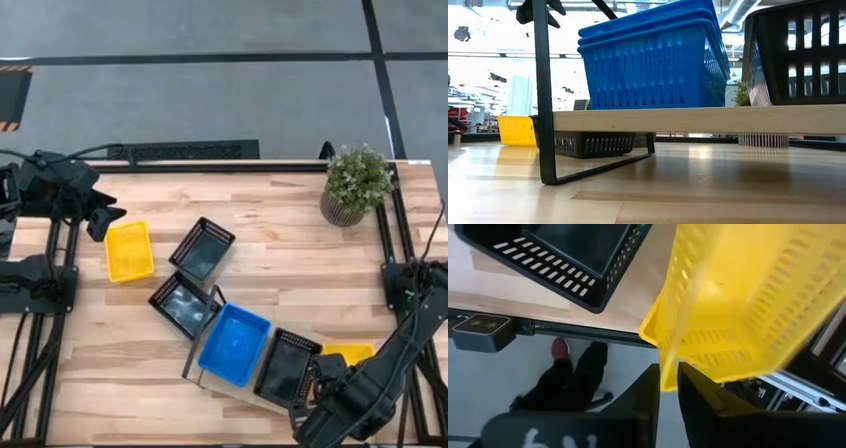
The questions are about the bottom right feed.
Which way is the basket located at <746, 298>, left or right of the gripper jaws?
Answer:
right
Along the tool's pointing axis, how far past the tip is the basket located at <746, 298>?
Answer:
~12.0 centimetres
